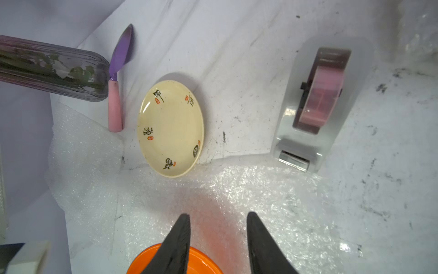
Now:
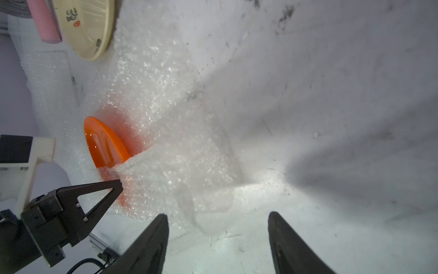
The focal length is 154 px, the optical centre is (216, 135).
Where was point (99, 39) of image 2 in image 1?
[170, 159]
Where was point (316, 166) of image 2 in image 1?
out of view
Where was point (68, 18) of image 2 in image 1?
[144, 133]
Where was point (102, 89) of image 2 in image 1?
[154, 182]
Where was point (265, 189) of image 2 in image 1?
out of view
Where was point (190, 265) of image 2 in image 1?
out of view
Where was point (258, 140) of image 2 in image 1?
out of view
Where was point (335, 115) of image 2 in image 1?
out of view
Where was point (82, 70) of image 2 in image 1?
[135, 158]
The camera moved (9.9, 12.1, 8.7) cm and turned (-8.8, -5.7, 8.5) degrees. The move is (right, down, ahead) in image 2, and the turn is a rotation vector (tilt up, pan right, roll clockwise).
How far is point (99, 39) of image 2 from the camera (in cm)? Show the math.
Same point in image 1: (170, 159)
Lens distortion: small, but non-square pixels can throw off triangulation
Depth: about 19.6 cm
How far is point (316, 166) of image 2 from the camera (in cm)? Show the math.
Same point in image 1: out of view, so can't triangulate
Depth: about 10.3 cm
